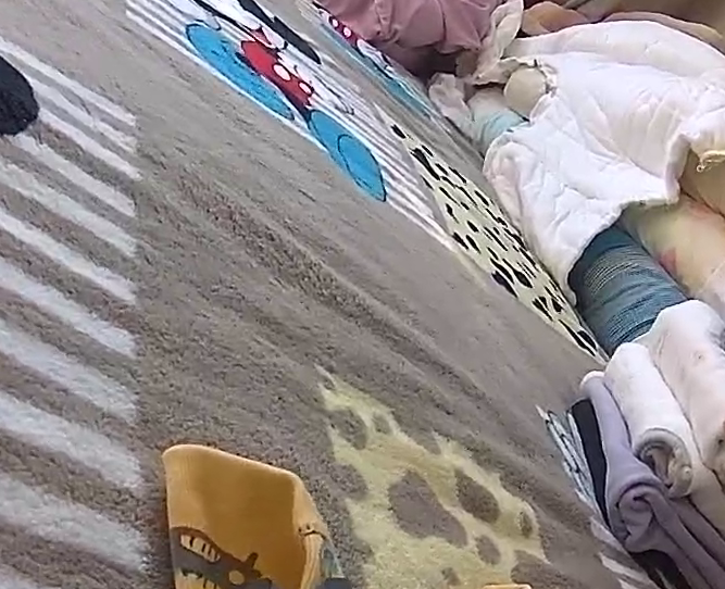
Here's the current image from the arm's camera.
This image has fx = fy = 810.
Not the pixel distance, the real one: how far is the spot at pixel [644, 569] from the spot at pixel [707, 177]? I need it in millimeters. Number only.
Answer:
583
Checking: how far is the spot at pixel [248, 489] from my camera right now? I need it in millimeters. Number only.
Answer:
184
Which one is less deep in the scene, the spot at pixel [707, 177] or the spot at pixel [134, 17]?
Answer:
spot at pixel [134, 17]
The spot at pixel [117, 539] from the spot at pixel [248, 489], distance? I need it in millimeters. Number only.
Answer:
34
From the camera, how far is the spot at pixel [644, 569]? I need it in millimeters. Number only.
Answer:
466
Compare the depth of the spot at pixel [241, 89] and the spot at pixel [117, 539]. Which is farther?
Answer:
spot at pixel [241, 89]
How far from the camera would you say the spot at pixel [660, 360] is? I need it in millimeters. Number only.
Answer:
553
